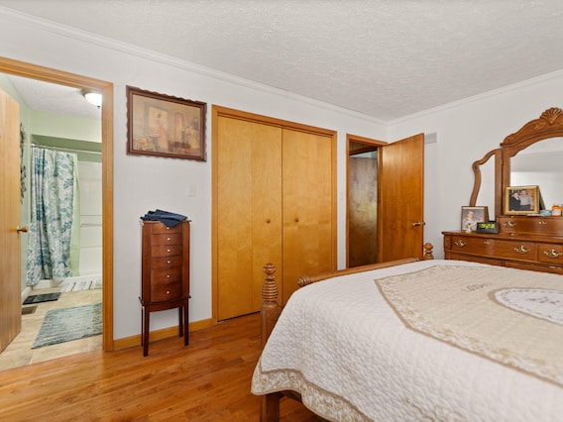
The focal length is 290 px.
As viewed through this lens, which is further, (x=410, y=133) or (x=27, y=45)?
(x=410, y=133)

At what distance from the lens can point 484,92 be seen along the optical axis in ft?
10.3

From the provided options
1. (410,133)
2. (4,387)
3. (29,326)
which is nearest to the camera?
(4,387)

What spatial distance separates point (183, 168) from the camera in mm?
2645

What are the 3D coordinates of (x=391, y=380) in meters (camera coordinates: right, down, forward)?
(0.33, 0.52, 0.86)

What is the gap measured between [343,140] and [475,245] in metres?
1.96

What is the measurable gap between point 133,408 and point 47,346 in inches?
51.3

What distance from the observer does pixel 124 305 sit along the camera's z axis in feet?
7.84

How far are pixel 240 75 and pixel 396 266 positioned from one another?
2.29 meters

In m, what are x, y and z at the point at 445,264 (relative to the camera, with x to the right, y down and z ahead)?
(1.07, 0.35, 1.83)

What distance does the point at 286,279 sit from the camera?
333 cm

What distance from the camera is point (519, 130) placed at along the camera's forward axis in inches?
114

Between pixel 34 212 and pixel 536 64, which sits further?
pixel 34 212

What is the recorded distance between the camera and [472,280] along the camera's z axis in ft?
4.75

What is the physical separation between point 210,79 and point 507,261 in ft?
10.9

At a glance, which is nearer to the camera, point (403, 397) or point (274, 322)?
point (403, 397)

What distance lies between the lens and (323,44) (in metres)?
2.27

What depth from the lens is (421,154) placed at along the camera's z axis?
3441 mm

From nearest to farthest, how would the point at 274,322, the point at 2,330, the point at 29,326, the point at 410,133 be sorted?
1. the point at 274,322
2. the point at 2,330
3. the point at 29,326
4. the point at 410,133

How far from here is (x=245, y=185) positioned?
9.91 feet

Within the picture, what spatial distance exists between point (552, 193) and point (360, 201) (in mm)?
2485

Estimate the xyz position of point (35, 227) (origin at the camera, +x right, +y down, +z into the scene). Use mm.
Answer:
(-3355, 223, 4111)

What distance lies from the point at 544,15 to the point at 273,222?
2.72 metres
